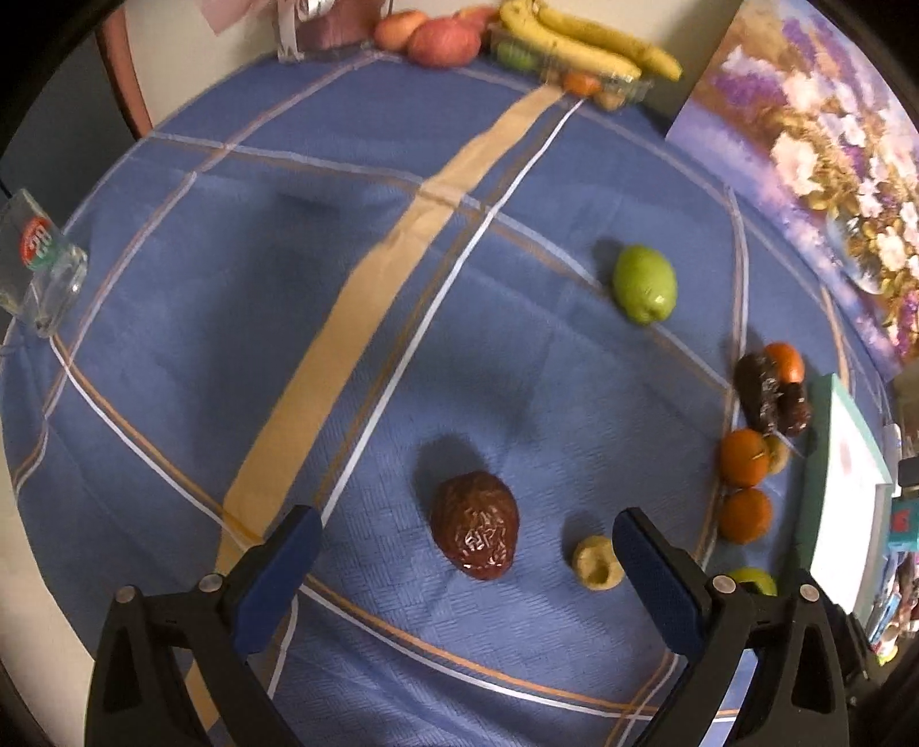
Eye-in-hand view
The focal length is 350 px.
Input: So how far away from us is the small tan fruit in this picture?
(A) 0.235 meters (B) 0.131 meters
Output: (B) 0.131 meters
Input: How much distance separates the camera from the wrinkled dark red date?
(A) 0.119 meters (B) 0.054 meters (C) 0.025 meters (D) 0.258 meters
Output: (A) 0.119 meters
Input: For a 0.015 meters opening, is the wrinkled dark red date narrow enough?
(A) Yes (B) No
Output: (B) No
